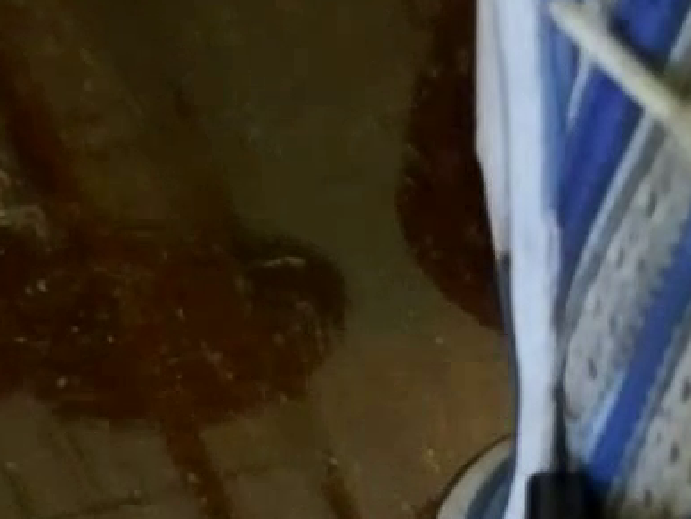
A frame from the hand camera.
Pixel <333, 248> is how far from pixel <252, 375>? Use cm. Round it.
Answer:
4
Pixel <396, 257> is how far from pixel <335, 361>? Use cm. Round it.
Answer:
3
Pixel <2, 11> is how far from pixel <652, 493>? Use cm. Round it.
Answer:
20
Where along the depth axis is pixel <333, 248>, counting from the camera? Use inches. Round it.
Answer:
12
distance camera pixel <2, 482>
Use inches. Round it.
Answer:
13
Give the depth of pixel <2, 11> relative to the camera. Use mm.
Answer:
285
